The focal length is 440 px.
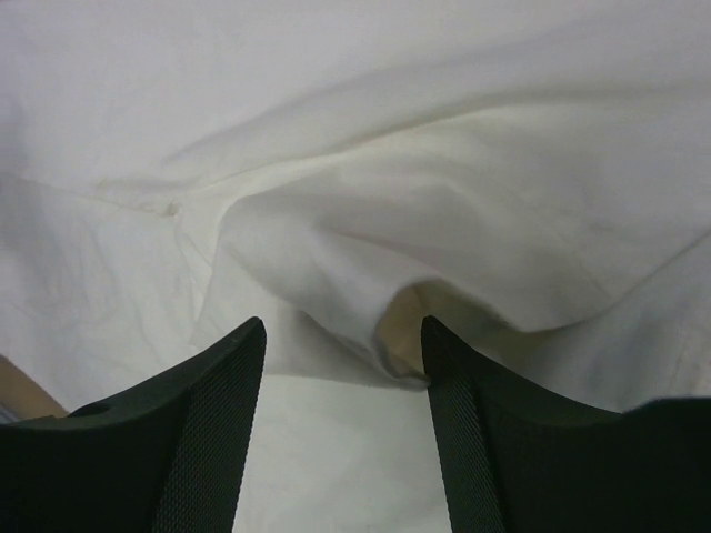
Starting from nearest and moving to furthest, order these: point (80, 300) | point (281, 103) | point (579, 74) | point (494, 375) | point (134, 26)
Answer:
point (494, 375) < point (579, 74) < point (281, 103) < point (134, 26) < point (80, 300)

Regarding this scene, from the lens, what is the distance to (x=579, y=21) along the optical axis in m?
0.12

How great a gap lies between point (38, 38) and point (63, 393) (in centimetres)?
32.1

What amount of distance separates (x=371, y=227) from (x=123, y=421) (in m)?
0.10

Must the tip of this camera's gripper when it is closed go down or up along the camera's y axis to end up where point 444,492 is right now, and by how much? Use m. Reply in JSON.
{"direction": "down", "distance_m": 0.033}

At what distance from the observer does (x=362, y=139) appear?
16.2 cm

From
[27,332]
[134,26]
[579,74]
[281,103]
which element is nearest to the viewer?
[579,74]

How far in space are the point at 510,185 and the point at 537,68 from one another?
3.4 cm

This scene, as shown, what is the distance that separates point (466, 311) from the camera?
0.15 metres

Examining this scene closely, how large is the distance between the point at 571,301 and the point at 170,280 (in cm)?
22.0

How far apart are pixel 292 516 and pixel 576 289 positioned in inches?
7.92

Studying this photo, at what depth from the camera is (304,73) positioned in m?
0.17

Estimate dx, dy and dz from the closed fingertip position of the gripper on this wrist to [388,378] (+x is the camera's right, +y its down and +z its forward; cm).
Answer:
(1.8, 2.4, 2.6)

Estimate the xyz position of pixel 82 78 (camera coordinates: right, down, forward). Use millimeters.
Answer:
(-171, -118, 268)

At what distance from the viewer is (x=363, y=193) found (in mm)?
166

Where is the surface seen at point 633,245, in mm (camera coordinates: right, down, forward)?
(77, -6, 121)

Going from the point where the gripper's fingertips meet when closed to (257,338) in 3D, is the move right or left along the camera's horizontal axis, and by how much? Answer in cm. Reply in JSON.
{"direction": "left", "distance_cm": 2.5}

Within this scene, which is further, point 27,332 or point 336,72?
point 27,332

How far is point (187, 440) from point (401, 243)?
9.3 cm

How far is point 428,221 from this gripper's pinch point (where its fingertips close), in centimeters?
4.7

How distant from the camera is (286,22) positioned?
17.0 centimetres

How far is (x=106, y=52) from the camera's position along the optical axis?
247mm

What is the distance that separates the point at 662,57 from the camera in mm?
107

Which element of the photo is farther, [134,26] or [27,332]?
[27,332]

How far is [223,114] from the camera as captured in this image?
20.2 centimetres

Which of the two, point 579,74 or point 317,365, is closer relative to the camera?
point 579,74

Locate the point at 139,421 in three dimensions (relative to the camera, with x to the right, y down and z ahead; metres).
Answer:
(-0.033, 0.023, 0.066)
